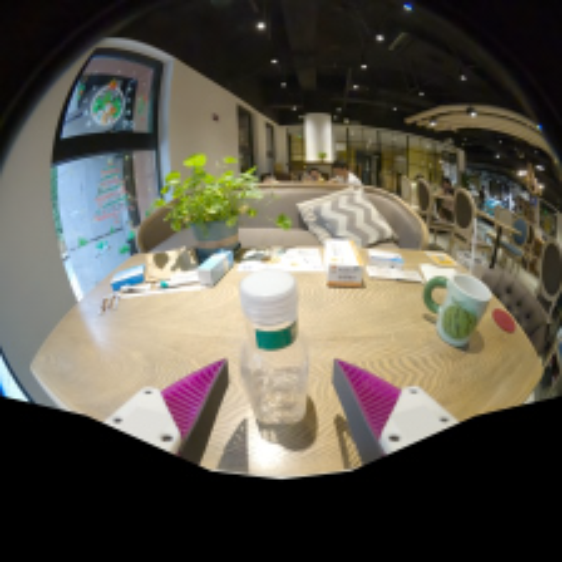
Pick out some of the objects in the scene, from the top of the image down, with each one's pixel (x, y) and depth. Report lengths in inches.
chair: [407, 194], 123.4 in
green potted plant: [206, 204], 19.2 in
chair: [427, 209], 90.3 in
gray chevron pillow: [355, 217], 47.4 in
beige sofa: [154, 234], 49.1 in
blue and white box: [387, 259], 20.3 in
blue and white box: [212, 269], 17.9 in
blue and white box: [129, 277], 18.2 in
clear plastic bottle: [274, 357], 6.2 in

